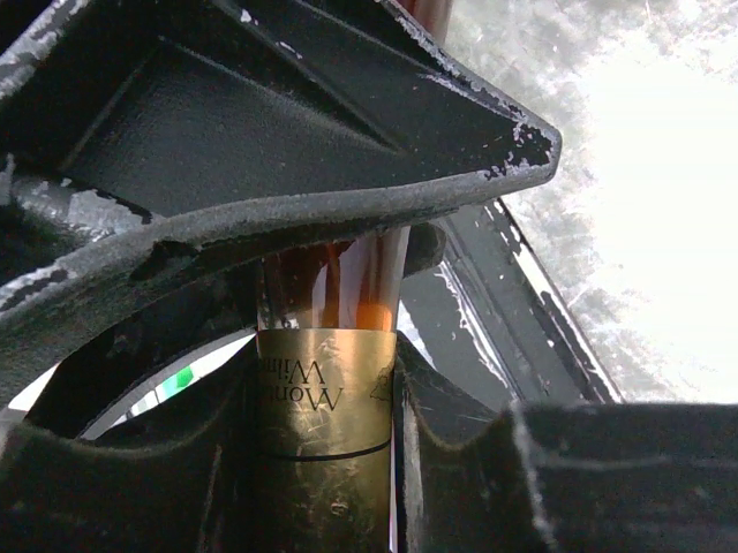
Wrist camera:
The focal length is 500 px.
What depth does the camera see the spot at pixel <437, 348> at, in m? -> It's about 0.387 metres away.
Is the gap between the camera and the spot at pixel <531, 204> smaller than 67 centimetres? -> Yep
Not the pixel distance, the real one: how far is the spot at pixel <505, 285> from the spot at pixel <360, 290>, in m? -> Best guess: 0.260 metres.
